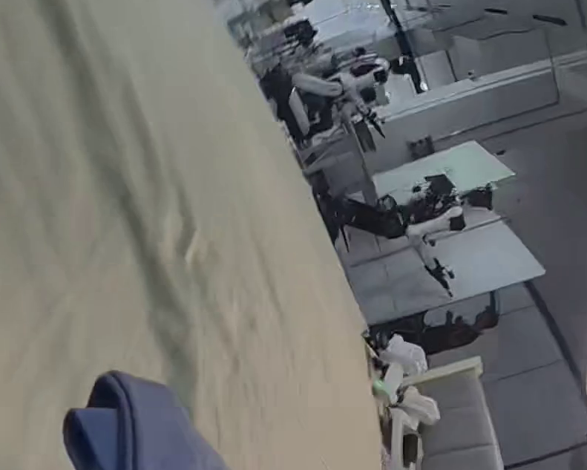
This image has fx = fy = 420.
### Range to the spot at (459, 30), in meters? Format: JSON
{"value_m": 6.99}

### How far is the spot at (410, 265) away from the spot at (283, 13), in meters? Format: JSON
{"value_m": 4.71}

### Which is closer: the spot at (67, 18), the spot at (473, 165)? Format: JSON
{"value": "spot at (67, 18)"}

